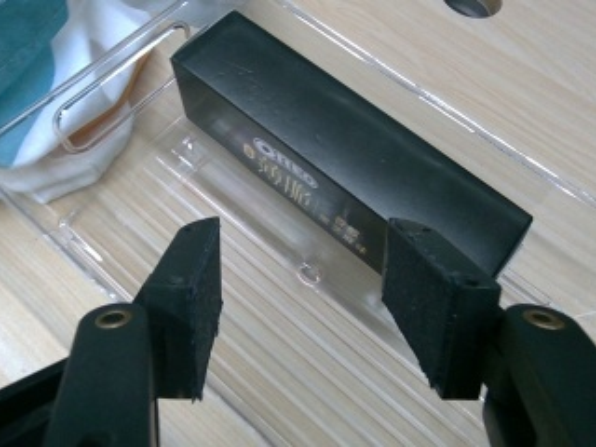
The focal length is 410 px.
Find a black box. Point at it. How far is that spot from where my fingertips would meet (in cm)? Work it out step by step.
Where the fingertips would meet: pixel (301, 246), depth ~ 11.2 cm
Black box: pixel (362, 174), depth ~ 18.4 cm
Ahead = object depth - fingertip depth = 18.4 - 11.2 = 7.2 cm
Right of the fingertips ~ 3.3 cm
Down from the fingertips ~ -2.9 cm
Total distance = sqrt(ahead**2 + right**2 + down**2) = sqrt(7.2**2 + 3.3**2 + (-2.9)**2) = 8.4 cm
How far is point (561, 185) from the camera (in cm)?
25.6
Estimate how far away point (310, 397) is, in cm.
20.2
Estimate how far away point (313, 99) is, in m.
0.198
